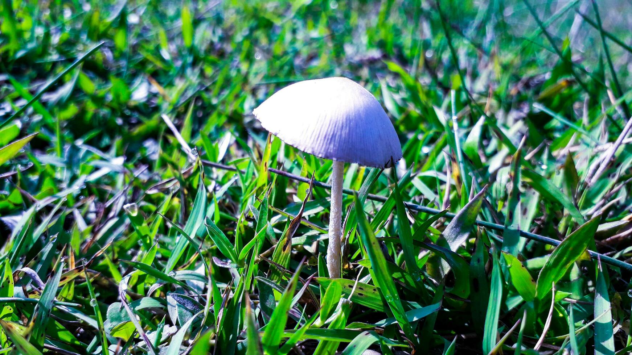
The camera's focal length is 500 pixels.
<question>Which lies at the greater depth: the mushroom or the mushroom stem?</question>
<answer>The mushroom stem</answer>
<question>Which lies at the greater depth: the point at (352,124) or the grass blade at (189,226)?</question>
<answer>The grass blade at (189,226)</answer>
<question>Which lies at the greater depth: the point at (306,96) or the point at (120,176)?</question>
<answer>The point at (120,176)</answer>
